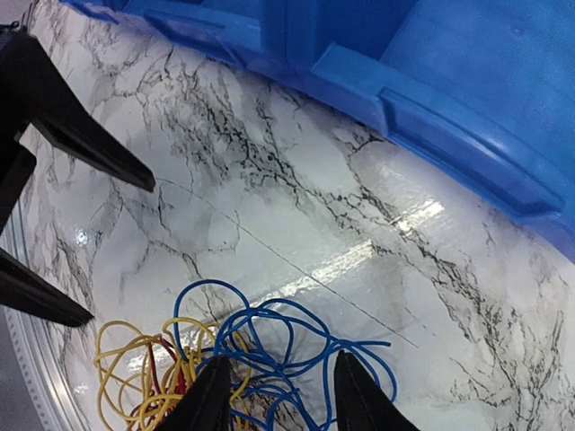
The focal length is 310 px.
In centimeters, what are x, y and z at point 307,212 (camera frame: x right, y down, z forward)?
(1.4, 0.0, 15.8)

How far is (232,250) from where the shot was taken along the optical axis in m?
0.170

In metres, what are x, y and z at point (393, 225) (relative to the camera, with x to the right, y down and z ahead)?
(0.055, 0.006, 0.142)

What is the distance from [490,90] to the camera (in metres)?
0.127

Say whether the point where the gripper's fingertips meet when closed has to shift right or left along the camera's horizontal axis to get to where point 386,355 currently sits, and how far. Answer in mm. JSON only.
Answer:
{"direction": "right", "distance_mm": 51}

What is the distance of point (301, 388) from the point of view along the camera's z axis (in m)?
0.147

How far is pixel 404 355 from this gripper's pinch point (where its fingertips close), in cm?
7.3

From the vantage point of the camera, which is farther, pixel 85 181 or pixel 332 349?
pixel 85 181

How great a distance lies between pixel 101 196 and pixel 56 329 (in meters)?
0.144

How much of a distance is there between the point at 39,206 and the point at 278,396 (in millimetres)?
292

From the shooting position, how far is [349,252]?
14.8 centimetres

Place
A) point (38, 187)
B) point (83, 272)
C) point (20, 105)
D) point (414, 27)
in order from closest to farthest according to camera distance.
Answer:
1. point (20, 105)
2. point (414, 27)
3. point (83, 272)
4. point (38, 187)

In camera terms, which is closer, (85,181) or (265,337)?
(265,337)

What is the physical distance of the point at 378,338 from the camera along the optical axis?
0.138m

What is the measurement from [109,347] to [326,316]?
0.554 ft

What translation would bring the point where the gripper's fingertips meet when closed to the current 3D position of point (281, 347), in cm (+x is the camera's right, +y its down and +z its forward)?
(0.0, 1.9, 6.0)

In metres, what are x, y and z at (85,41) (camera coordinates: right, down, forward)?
(-0.222, -0.196, 0.268)

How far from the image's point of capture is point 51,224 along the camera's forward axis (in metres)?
0.240

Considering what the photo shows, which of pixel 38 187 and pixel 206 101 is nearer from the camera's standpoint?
pixel 206 101

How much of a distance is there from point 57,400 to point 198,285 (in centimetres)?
24.5

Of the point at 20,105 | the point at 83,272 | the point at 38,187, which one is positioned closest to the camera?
the point at 20,105

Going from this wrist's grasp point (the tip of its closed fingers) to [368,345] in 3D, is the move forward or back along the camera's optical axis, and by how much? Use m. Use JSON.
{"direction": "forward", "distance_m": 0.045}

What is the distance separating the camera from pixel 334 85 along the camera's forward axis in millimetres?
105

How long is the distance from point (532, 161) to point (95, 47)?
0.367m

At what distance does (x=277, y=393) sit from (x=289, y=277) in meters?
0.063

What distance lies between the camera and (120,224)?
0.203 m

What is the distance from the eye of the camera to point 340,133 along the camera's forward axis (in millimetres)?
156
